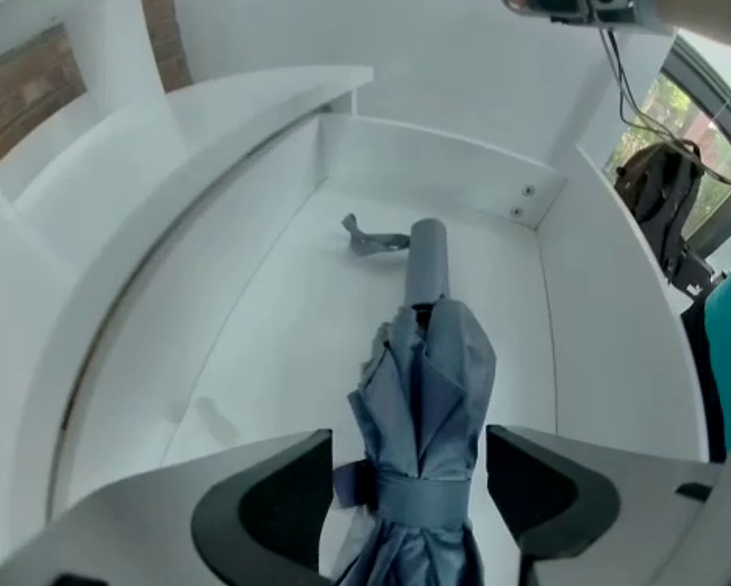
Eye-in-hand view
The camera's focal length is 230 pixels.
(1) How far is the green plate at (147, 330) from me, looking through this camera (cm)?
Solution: I can't spot any green plate.
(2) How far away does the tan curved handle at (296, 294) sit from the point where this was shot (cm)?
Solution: There isn't a tan curved handle in this view.
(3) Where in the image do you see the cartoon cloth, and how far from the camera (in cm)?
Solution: I don't see the cartoon cloth anywhere in the frame.
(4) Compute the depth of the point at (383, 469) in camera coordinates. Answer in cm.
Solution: Along the camera's viewing axis, the point at (383, 469) is 7.9 cm out.
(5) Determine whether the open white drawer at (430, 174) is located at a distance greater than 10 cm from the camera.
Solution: yes
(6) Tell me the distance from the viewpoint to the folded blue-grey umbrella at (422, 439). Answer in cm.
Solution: Relative to the camera, the folded blue-grey umbrella at (422, 439) sits at a depth of 8.2 cm.
